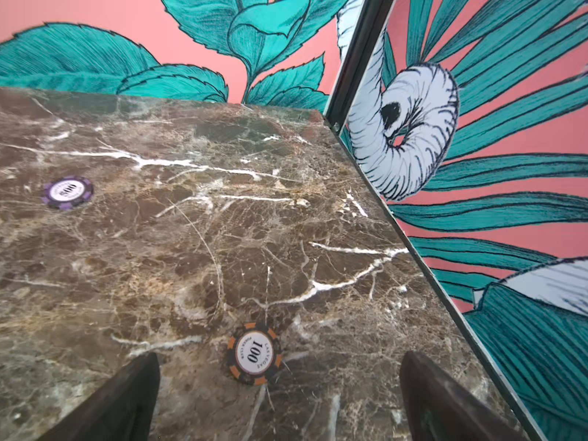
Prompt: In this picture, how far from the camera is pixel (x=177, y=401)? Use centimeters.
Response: 14.9

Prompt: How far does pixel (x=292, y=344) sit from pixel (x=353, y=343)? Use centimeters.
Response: 5.2

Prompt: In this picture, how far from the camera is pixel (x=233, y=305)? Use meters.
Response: 0.196

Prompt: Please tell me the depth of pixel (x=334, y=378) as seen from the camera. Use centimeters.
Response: 18.4

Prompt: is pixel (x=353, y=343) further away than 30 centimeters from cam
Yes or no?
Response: no

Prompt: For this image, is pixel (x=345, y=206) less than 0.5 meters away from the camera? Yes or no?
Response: yes

